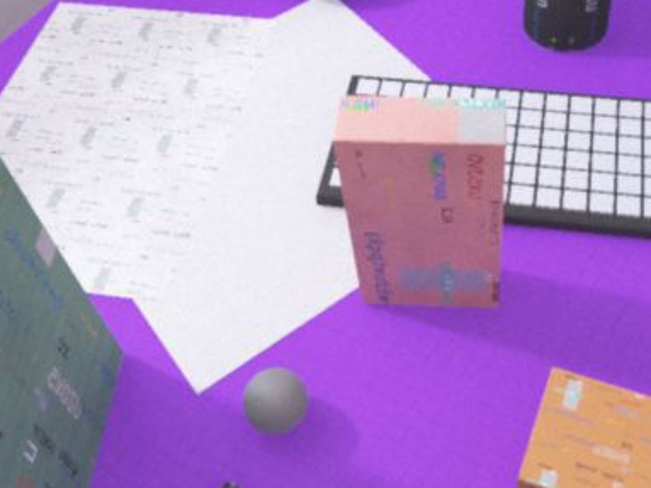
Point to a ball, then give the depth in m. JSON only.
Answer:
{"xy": [276, 402], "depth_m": 0.542}

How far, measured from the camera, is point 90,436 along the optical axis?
0.569 meters

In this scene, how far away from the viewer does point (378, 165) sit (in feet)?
1.613

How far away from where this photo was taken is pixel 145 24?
816mm

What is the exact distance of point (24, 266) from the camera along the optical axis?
0.484 meters

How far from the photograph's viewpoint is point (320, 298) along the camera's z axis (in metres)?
0.623

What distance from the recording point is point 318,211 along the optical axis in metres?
0.667

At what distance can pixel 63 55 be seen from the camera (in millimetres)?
804

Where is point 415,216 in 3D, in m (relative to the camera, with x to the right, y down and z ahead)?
(0.054, -0.016, 0.526)

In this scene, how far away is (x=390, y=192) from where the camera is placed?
20.09 inches
